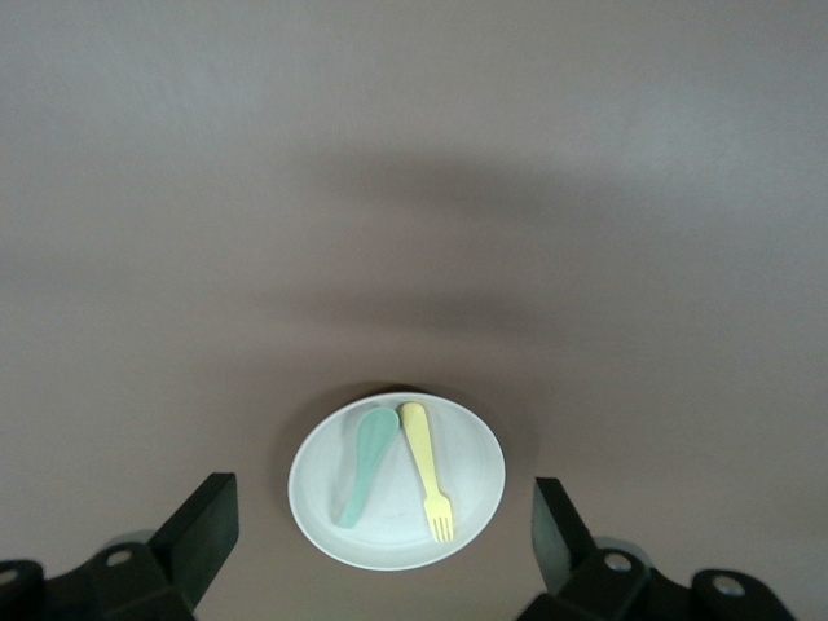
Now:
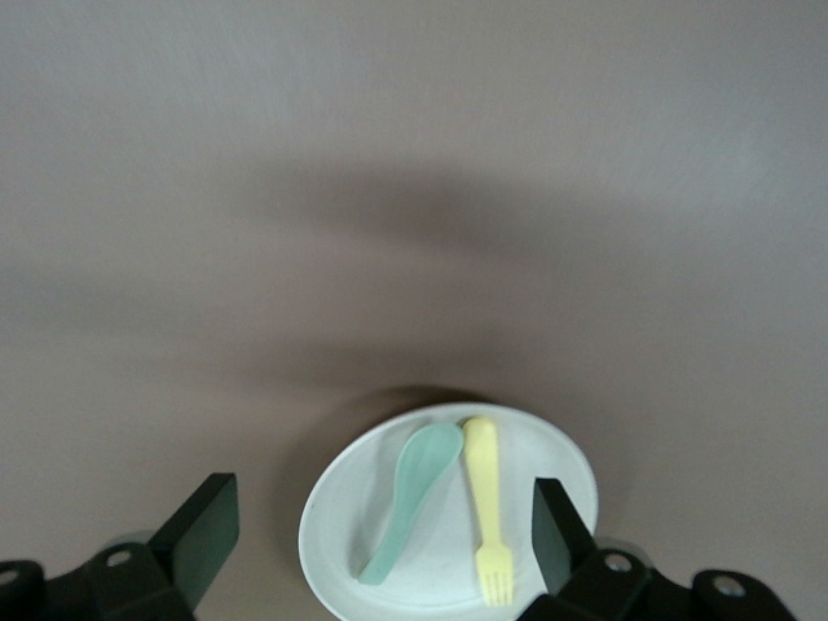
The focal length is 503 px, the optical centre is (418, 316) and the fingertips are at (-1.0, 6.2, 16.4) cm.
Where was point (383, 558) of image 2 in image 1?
[352, 507]
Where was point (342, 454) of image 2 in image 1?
[313, 431]
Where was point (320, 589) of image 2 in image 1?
[310, 533]
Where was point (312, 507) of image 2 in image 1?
[296, 471]
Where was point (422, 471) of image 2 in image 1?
[374, 442]
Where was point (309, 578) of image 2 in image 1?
[301, 525]
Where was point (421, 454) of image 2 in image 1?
[372, 429]
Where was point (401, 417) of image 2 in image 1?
[355, 403]
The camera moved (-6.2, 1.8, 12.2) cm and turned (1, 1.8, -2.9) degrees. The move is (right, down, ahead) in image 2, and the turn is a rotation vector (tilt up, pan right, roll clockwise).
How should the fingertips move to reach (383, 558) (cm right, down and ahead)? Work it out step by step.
In image 1: (352, 507)
Lens distortion: small
With the camera's turn undone = (352, 507) rotated by (-1, -1.8, 2.9) degrees = (325, 514)
Shift in x = 325 - 383 = -58 px
Pixels from centre = 325 - 418 = -93 px
Depth = (focal length × move right - pixels from centre × move ahead) / shift = (503 × (-6.2) - (-93) × 12.2) / (-58) = (-3118.6 - (-1134.6)) / (-58) = -1984 / (-58) = 34.2 cm
Right of the camera = (x - centre x) × depth / focal length = (383 - 418) × 34.2 / 503 = -2.4 cm
Down from the camera = (y - centre y) × depth / focal length = (558 - 316) × 34.2 / 503 = 16.5 cm
From the fingertips = (right, down, depth) - fingertips = (-2.4, 16.5, 34.2) - (-1.0, 6.2, 16.4) = (-1.4, 10.3, 17.8) cm
Between the fingers? no
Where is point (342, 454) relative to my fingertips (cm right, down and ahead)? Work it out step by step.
In image 1: (313, 431)
Lens distortion: small
With the camera's turn undone = (313, 431) rotated by (-1, -1.8, 2.9) degrees = (290, 435)
Shift in x = 290 - 342 = -52 px
Pixels from centre = 290 - 418 = -128 px
Depth = (focal length × move right - pixels from centre × move ahead) / shift = (503 × (-6.2) - (-128) × 12.2) / (-52) = (-3118.6 - (-1561.6)) / (-52) = -1557 / (-52) = 29.9 cm
Right of the camera = (x - centre x) × depth / focal length = (342 - 418) × 29.9 / 503 = -4.5 cm
Down from the camera = (y - centre y) × depth / focal length = (454 - 316) × 29.9 / 503 = 8.2 cm
From the fingertips = (right, down, depth) - fingertips = (-4.5, 8.2, 29.9) - (-1.0, 6.2, 16.4) = (-3.5, 2.0, 13.5) cm
Between the fingers? no
